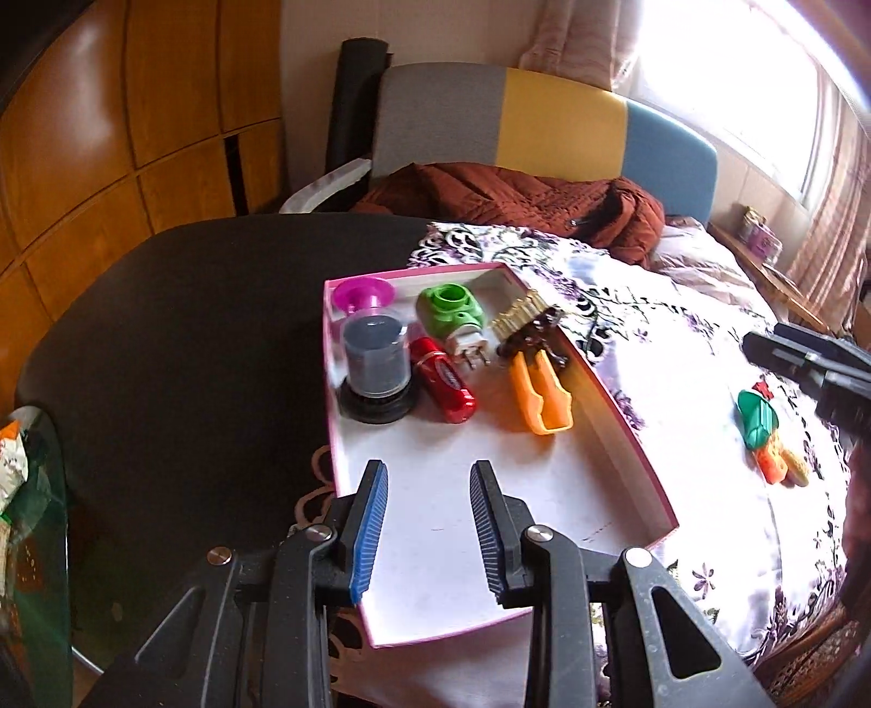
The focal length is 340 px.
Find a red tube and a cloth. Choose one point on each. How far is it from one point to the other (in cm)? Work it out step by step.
Red tube: at (434, 367), depth ≈ 23.6 cm
Cloth: at (612, 214), depth ≈ 60.8 cm
Offset in the image plane ≈ 55.3 cm
Depth offset = 60.8 - 23.6 = 37.2 cm
Straight-line distance = √(offset in the image plane² + depth offset²) = √(55.3² + 37.2²) = 66.6 cm
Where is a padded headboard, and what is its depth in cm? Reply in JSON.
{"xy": [527, 121], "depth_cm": 71.3}
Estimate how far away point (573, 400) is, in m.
0.25
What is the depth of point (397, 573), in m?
0.16
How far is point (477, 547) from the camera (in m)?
0.17
